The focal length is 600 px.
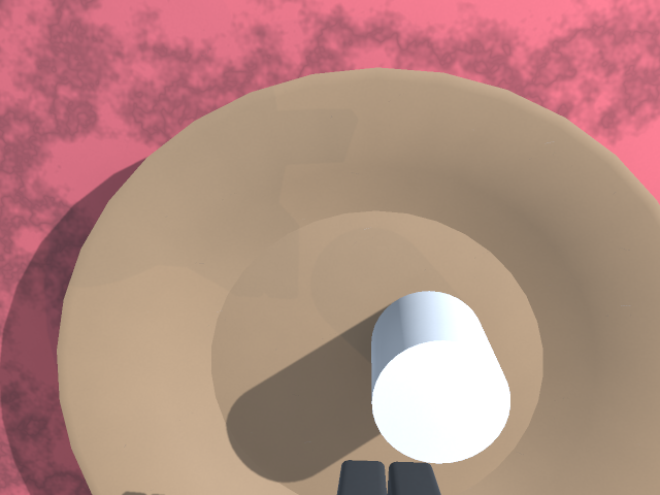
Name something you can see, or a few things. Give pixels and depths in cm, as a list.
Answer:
- cylinder (436, 380): 15.4 cm
- plate (350, 224): 18.2 cm

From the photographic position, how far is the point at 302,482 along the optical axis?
0.684 ft

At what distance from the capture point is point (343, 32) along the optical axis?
0.563 ft

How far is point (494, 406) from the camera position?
0.509 ft

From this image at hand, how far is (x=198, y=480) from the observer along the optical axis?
0.665ft

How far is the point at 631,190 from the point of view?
15.4 centimetres

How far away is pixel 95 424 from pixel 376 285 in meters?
0.098

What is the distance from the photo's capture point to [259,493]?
20.8 centimetres

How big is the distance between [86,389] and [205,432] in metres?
0.042

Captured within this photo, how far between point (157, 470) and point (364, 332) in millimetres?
82

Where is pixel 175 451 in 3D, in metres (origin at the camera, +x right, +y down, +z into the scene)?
(-0.051, 0.068, 0.199)

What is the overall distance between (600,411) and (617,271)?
48mm

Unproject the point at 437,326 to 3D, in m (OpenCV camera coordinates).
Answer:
(0.029, 0.021, 0.160)

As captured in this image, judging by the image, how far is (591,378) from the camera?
185mm

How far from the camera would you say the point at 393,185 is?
17.5cm
